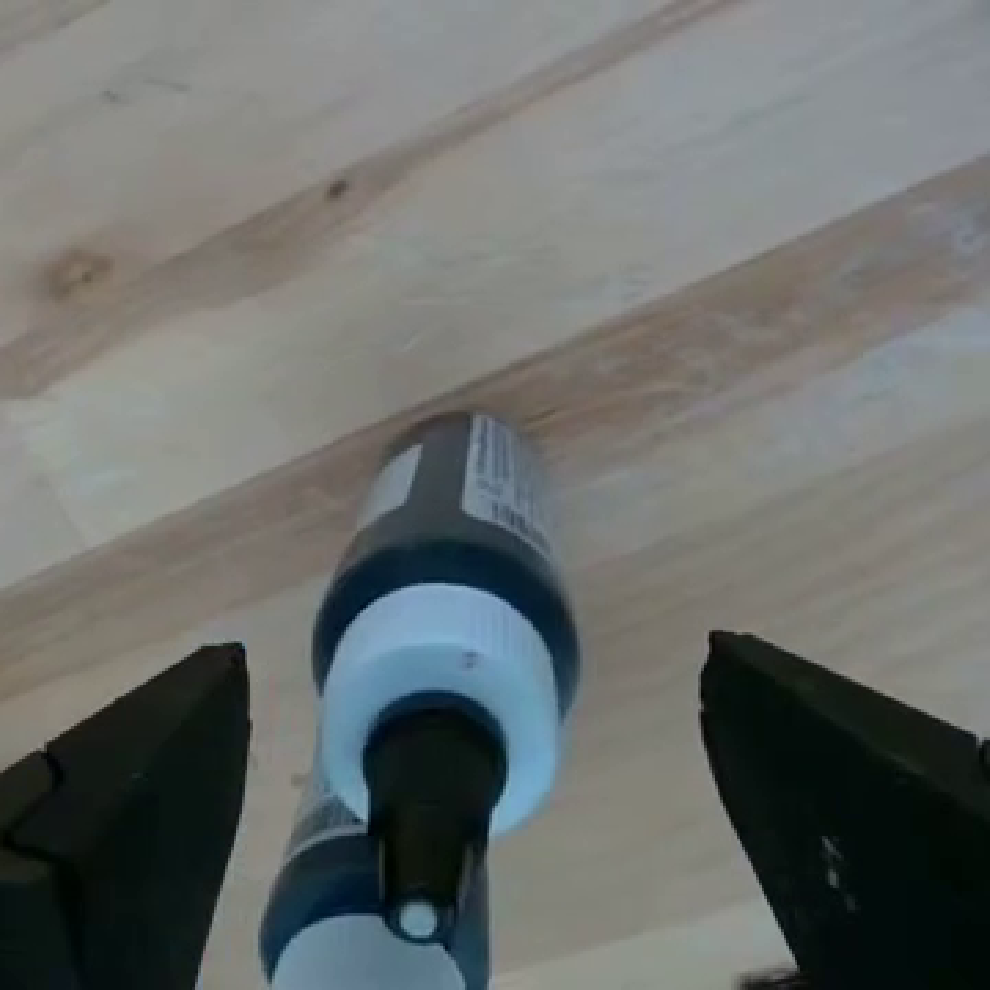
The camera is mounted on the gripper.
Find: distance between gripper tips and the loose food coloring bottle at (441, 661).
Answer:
0.7 cm
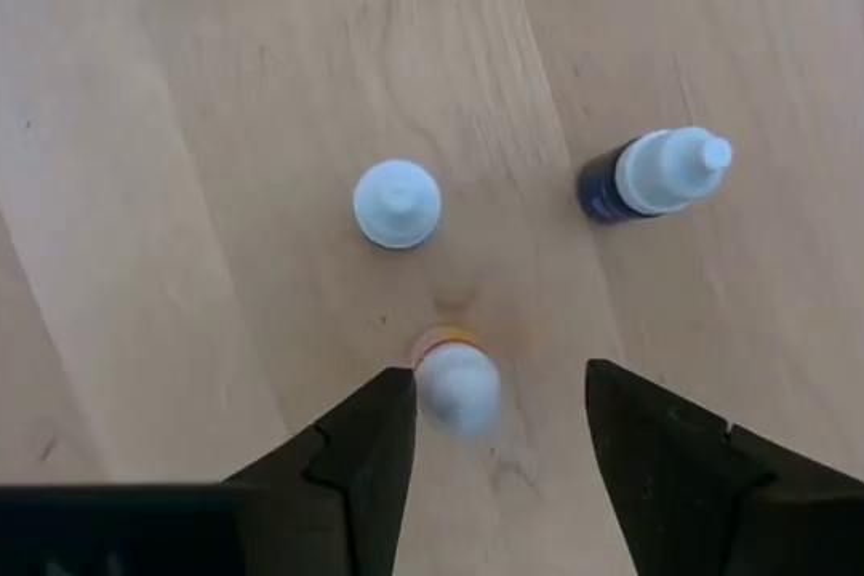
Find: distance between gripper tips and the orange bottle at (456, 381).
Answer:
1.7 cm
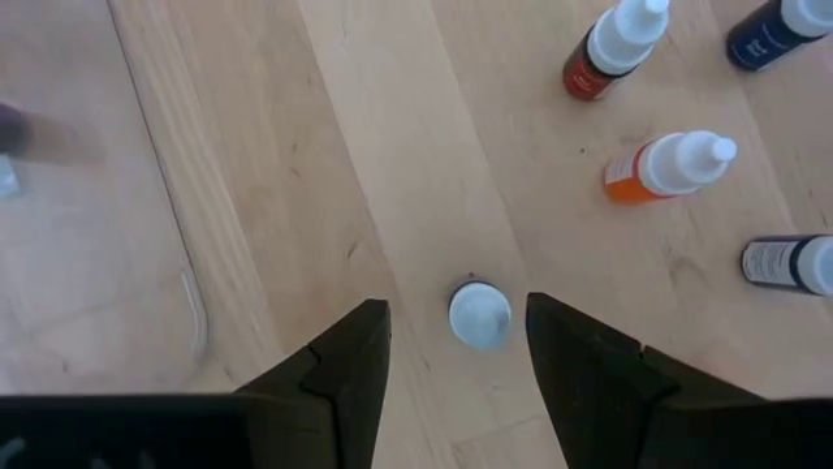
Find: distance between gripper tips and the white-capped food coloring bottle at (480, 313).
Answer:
0.8 cm
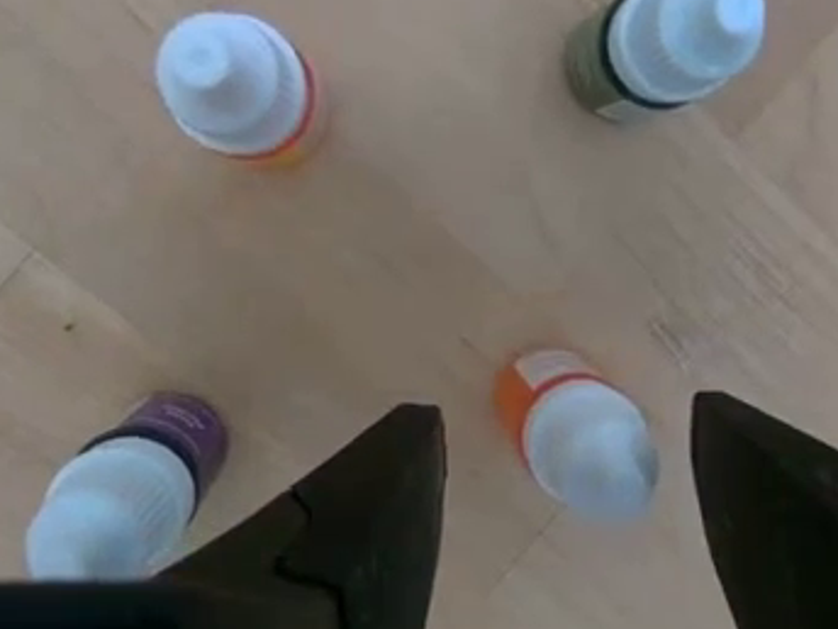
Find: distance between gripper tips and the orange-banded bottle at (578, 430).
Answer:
0.6 cm
